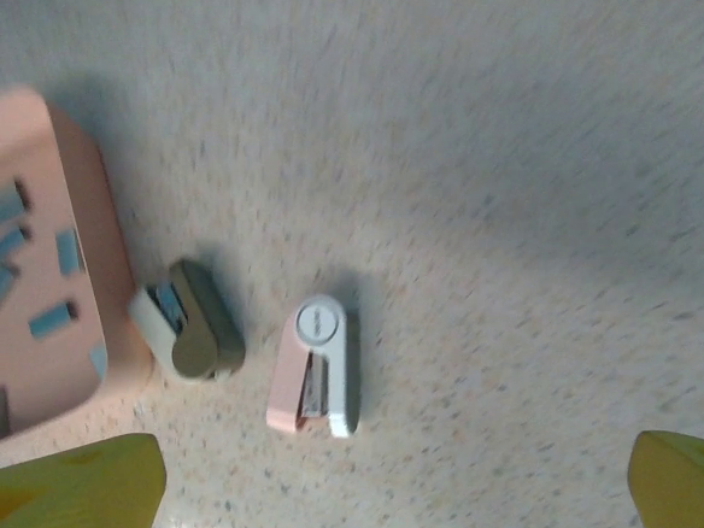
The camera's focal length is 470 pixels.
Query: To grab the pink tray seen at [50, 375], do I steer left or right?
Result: left
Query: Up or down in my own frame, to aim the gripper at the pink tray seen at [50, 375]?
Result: down
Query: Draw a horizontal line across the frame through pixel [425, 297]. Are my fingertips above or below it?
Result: Below
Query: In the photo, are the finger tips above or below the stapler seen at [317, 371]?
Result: Below
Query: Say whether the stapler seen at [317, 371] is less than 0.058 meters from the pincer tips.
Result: No
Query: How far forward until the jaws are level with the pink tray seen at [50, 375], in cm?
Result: 14.7
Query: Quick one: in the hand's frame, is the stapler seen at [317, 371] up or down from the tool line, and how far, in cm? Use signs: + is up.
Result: -6.6
